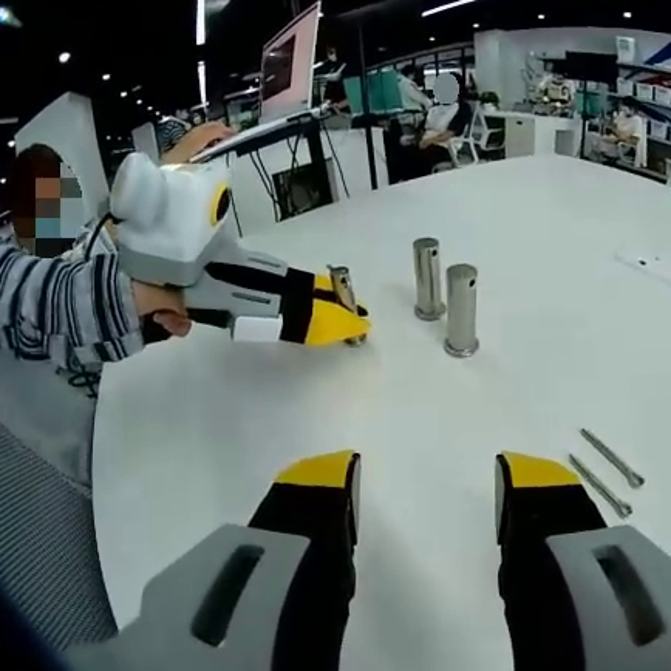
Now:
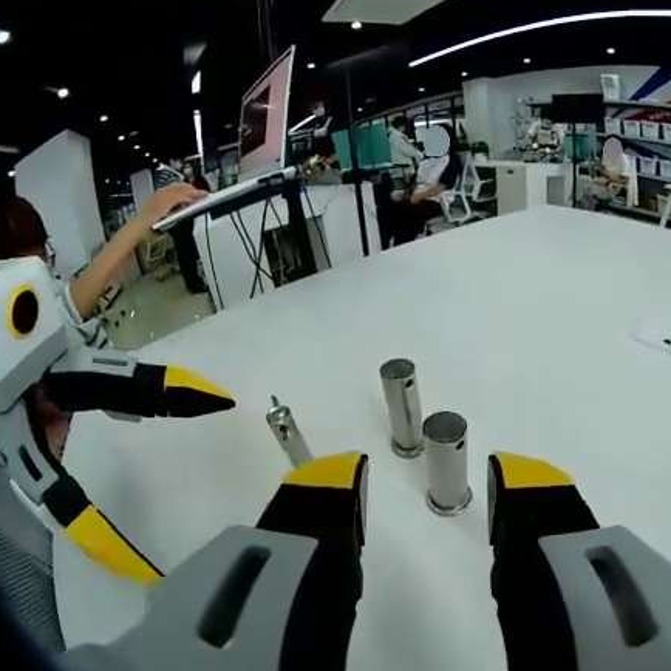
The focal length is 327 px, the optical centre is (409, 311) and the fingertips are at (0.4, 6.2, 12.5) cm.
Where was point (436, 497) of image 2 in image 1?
[452, 342]
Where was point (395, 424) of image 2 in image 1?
[419, 293]
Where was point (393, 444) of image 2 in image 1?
[416, 311]
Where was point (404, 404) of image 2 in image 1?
[429, 271]
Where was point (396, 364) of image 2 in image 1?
[424, 240]
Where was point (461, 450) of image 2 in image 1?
[472, 289]
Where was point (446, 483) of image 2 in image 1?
[460, 327]
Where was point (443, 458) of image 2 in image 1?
[458, 303]
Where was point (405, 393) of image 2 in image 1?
[431, 261]
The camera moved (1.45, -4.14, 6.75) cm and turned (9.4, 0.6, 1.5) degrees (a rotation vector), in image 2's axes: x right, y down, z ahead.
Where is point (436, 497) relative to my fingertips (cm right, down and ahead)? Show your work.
Same point in image 1: (452, 342)
Lens distortion: too large to triangulate
Depth by eye ~ 15.1 cm
Right of the camera ~ 1.4 cm
Down from the camera ~ 9.7 cm
From the fingertips = (right, down, depth) - fingertips = (1.4, 9.7, 15.1) - (0.4, 6.2, 12.5) = (1.0, 3.5, 2.6) cm
Would closing now pinch that exact spot? no
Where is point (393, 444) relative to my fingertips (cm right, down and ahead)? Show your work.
Same point in image 1: (416, 311)
Lens distortion: too large to triangulate
Depth by eye ~ 20.1 cm
Right of the camera ~ -1.1 cm
Down from the camera ~ 8.7 cm
From the fingertips = (right, down, depth) - fingertips = (-1.1, 8.7, 20.1) - (0.4, 6.2, 12.5) = (-1.5, 2.5, 7.6) cm
Would closing now pinch that exact spot? no
